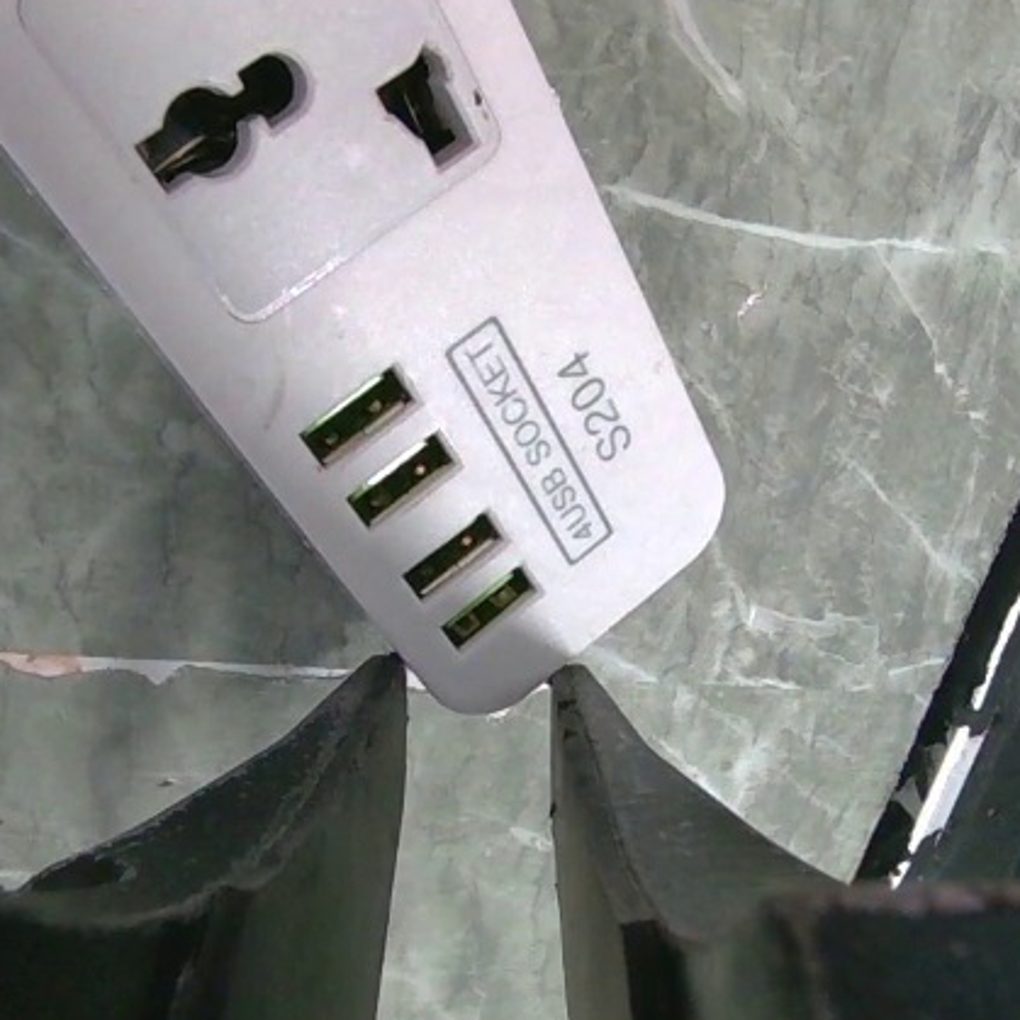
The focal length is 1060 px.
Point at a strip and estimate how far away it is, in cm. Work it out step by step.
Pixel: (417, 332)
Opposite edges: (165, 356), (539, 64)
Apparent size = √((539 - 165)² + (356 - 64)²) = 474 px
True size ≈ 4.8 cm
Distance = focal length × true size / apparent size = 1060 × 4.8 / 474 = 10.7 cm
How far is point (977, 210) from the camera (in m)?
0.186
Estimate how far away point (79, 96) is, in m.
0.091
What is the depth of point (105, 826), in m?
0.153
